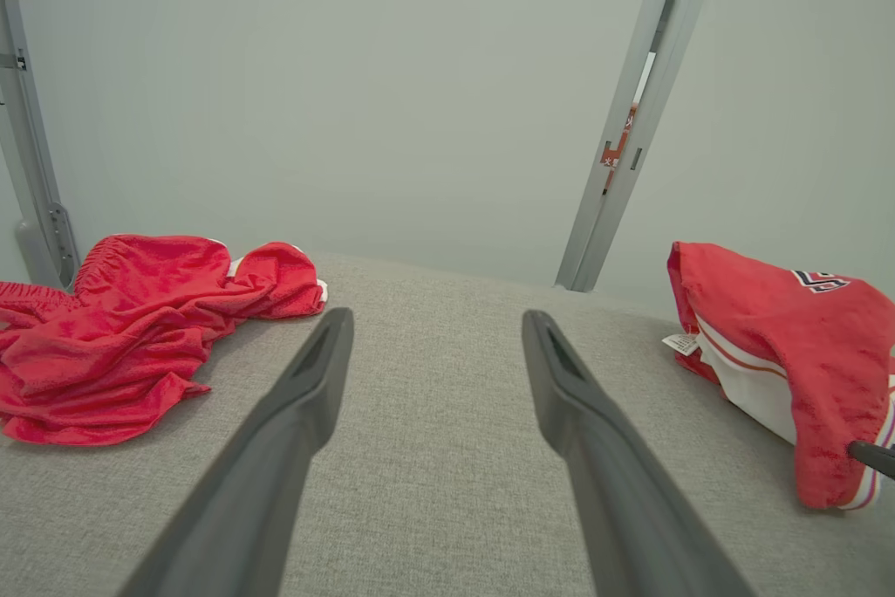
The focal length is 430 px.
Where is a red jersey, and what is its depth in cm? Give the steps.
Pixel: (790, 348)
Edges: (736, 405), (871, 286)
Size in pixels = √((871 - 736)² + (405 - 286)²) = 180 px
Actual size ≈ 11.1 cm
Distance from the camera = focal length · actual size / size in pixels = 430 · 11.1 / 180 = 26.5 cm
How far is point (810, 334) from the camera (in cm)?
25.7
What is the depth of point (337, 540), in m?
0.20
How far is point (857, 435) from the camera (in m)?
0.24
